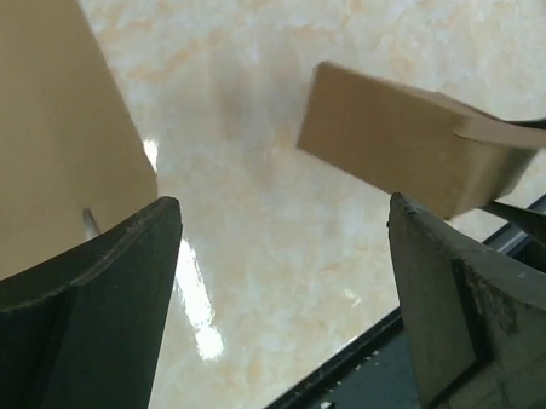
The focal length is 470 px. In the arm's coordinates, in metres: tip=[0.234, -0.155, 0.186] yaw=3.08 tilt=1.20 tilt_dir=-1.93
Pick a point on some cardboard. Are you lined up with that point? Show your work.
Cardboard: pixel (13, 139)
Where the gripper would land if lowered straight down: (120, 231)
Offset right in the image ≈ -0.063 m
Offset up in the image ≈ 0.045 m
Image right, in the arm's axes = (cos(yaw), sin(yaw)) = (cos(3.08), sin(3.08)) = (-0.998, 0.062)
Image up, in the arm's axes = (-sin(yaw), cos(yaw)) = (-0.062, -0.998)
Move = offset right * image right + offset up * image up = -0.063 * (-0.998, 0.062) + 0.045 * (-0.062, -0.998) = (0.060, -0.049) m
New position = tip + move = (0.234, -0.155) + (0.060, -0.049) = (0.294, -0.204) m
Length of the move = sqrt(0.060^2 + (-0.049)^2) = 0.077 m
Lined up (within 0.02 m)? 0.077 >= 0.02, so no
